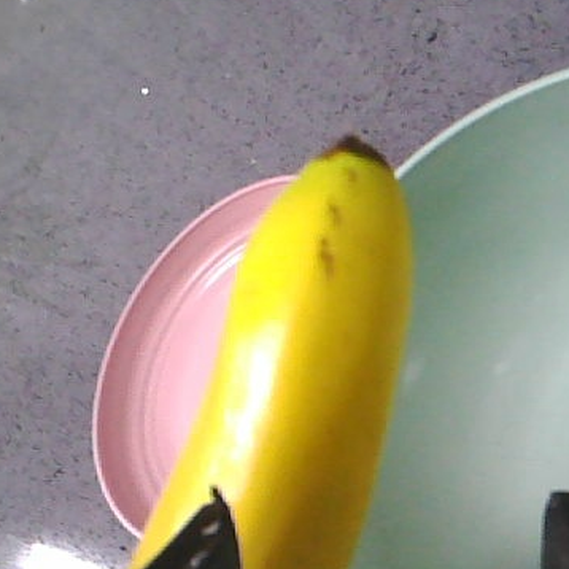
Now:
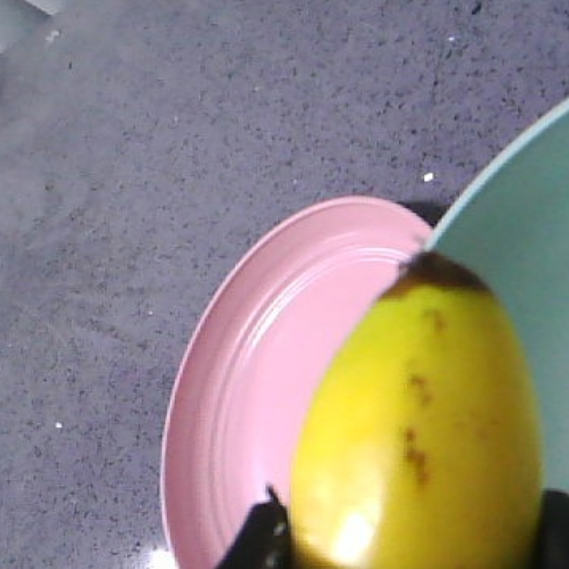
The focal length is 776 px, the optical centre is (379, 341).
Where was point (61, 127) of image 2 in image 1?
[24, 84]
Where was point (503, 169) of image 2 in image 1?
[437, 151]
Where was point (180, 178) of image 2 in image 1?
[141, 145]
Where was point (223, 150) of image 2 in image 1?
[187, 125]
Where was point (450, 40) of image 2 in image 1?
[406, 60]
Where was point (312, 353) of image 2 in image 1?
hidden
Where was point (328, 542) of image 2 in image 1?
moved
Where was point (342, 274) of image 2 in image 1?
hidden
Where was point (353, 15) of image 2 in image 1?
[325, 25]
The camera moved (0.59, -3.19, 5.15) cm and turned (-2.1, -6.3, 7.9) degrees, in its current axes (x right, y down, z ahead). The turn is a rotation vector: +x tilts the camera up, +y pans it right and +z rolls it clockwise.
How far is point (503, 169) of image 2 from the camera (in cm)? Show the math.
In image 1: (437, 151)
Lens distortion: small
Without the rotation = (437, 151) rotated by (2.1, 6.3, -7.9) degrees = (495, 106)
Parallax in y = 106 − 169 = -63 px
Pixels from centre = 106 − 341 = -235 px
Depth = (focal length × move down − pixels from centre × move ahead) / parallax = (776 × (-3.19) − (-235) × 5.15) / (-63) = (-2475.44 − (-1210.25)) / (-63) = -1265.19 / (-63) = 20.1 cm
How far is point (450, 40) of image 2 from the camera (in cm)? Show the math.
In image 1: (406, 60)
Lens distortion: small
Without the rotation = (406, 60) rotated by (2.1, 6.3, -7.9) degrees = (451, 18)
Parallax in y = 18 − 40 = -22 px
Pixels from centre = 18 − 341 = -323 px
Depth = (focal length × move down − pixels from centre × move ahead) / parallax = (776 × (-3.19) − (-323) × 5.15) / (-22) = (-2475.44 − (-1663.45)) / (-22) = -811.99 / (-22) = 36.9 cm
